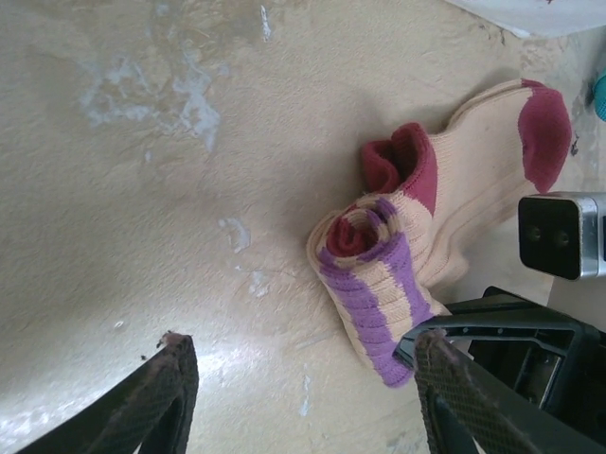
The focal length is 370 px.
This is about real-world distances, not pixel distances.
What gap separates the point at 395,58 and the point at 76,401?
0.189m

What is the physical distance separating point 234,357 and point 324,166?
0.086 m

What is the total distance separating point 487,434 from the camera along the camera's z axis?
0.061 m

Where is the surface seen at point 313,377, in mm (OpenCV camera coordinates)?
(7, 70, 167)

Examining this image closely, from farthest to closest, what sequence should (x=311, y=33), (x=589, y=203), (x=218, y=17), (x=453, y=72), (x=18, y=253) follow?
(x=453, y=72), (x=589, y=203), (x=311, y=33), (x=218, y=17), (x=18, y=253)

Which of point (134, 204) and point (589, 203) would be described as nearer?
point (134, 204)

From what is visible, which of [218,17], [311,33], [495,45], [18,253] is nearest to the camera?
[18,253]

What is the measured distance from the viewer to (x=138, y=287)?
11.8 centimetres

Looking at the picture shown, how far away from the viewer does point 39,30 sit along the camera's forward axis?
9.6 cm

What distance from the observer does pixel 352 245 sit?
0.146 metres

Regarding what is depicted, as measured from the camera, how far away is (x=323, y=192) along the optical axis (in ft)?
0.524

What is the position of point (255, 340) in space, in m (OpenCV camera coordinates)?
(-0.017, 0.046, 0.146)

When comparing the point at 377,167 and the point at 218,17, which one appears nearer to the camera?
the point at 218,17

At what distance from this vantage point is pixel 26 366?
0.334ft

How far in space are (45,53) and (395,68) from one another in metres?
0.144

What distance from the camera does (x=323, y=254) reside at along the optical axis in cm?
14.5

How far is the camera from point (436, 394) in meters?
0.083

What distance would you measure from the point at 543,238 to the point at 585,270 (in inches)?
0.99

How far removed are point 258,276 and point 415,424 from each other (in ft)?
0.502

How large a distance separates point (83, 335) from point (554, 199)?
214 millimetres

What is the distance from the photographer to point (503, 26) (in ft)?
0.771

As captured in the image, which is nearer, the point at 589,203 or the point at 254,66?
the point at 254,66

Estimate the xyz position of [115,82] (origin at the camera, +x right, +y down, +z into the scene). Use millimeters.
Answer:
(-54, -42, 108)
